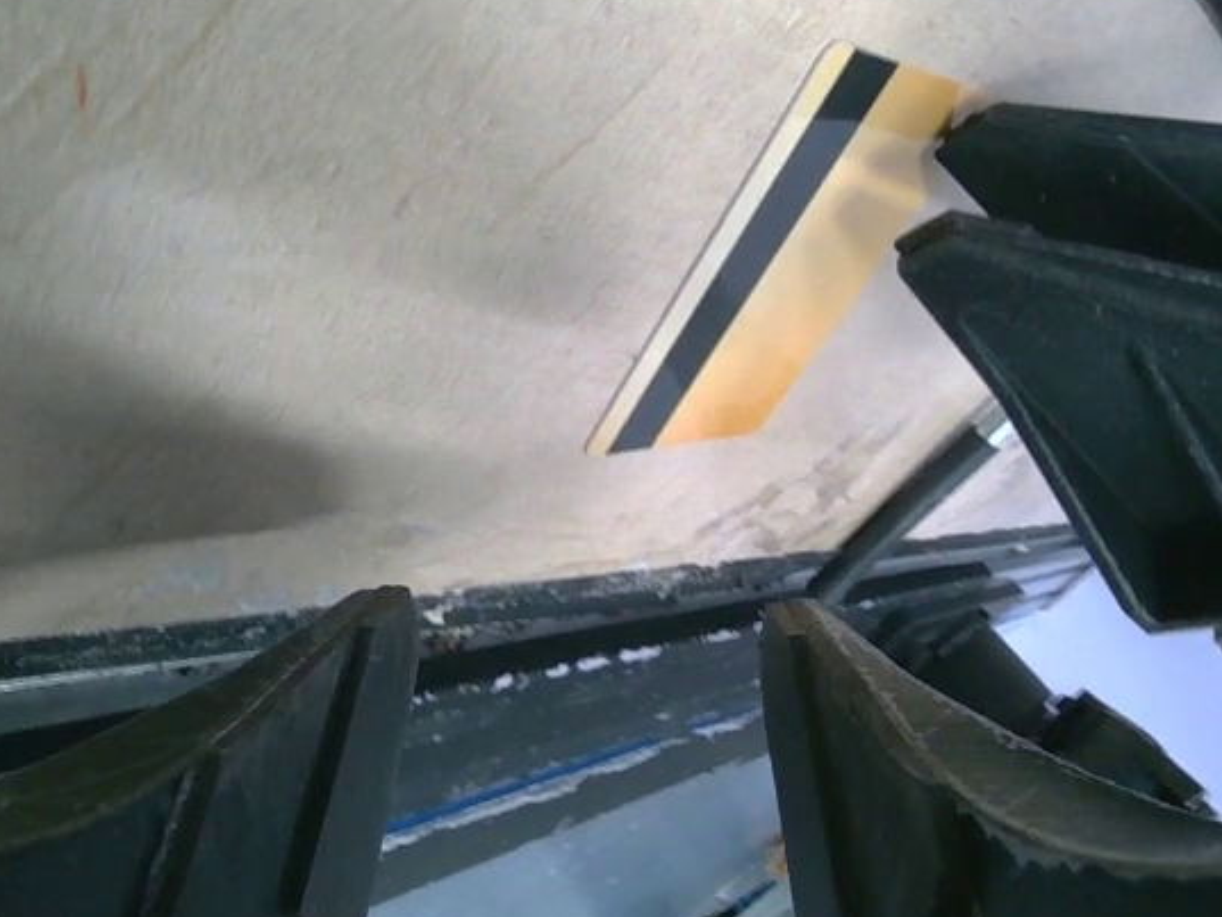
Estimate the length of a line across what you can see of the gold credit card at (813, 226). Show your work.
Actual size ≈ 8.5 cm
Endpoints: (681, 443), (911, 66)
Apparent size = √((911 - 681)² + (443 - 66)²) = 442 px
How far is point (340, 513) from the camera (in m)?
0.15
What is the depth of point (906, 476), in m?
0.32
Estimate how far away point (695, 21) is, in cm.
12.2
